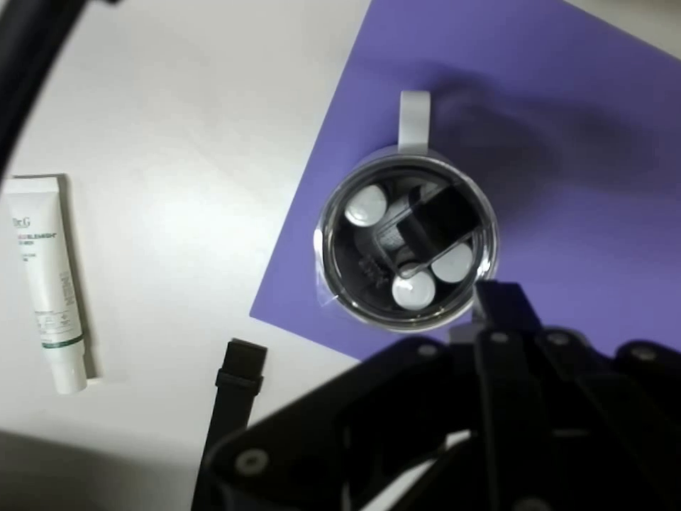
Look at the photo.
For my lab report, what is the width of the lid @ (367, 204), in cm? 2.1 cm
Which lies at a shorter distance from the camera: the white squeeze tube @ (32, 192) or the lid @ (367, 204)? The lid
